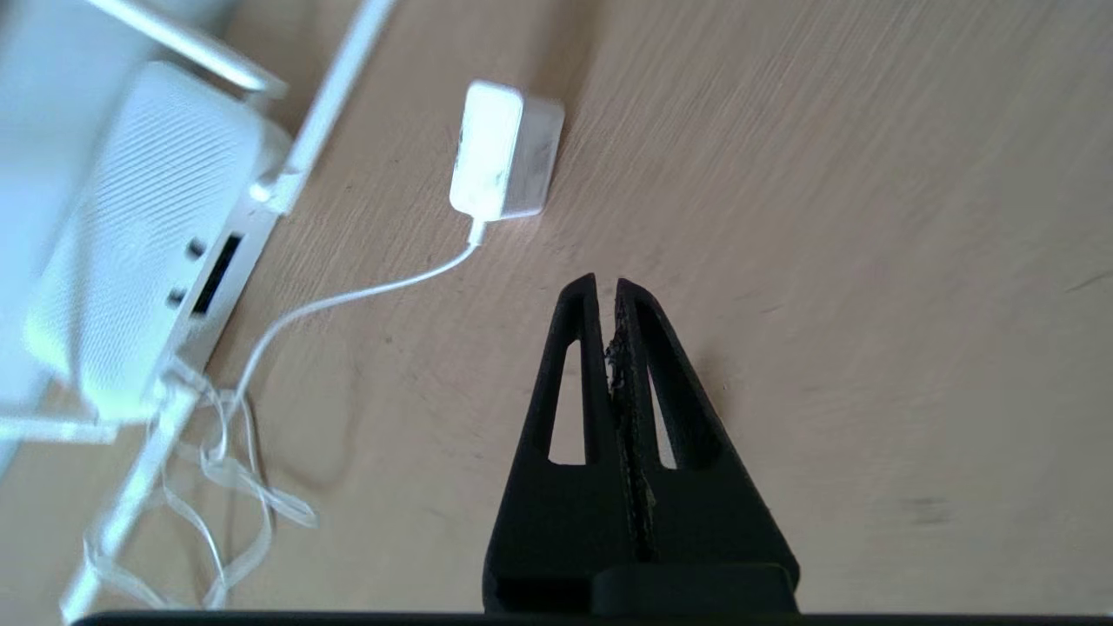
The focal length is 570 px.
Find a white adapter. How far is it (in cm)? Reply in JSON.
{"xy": [511, 123], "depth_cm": 23.7}
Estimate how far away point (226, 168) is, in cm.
31.4
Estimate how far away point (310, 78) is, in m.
0.36
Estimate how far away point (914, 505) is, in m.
0.23
